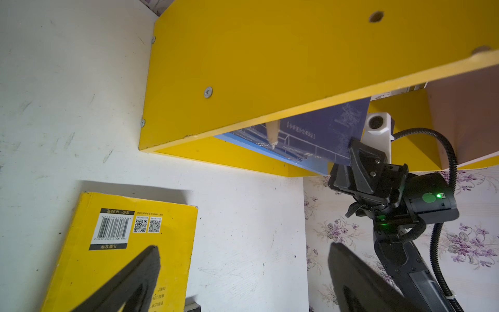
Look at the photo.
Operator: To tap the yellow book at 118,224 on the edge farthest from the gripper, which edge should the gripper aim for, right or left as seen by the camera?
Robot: Left.
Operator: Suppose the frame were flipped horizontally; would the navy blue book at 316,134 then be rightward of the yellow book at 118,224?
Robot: No.
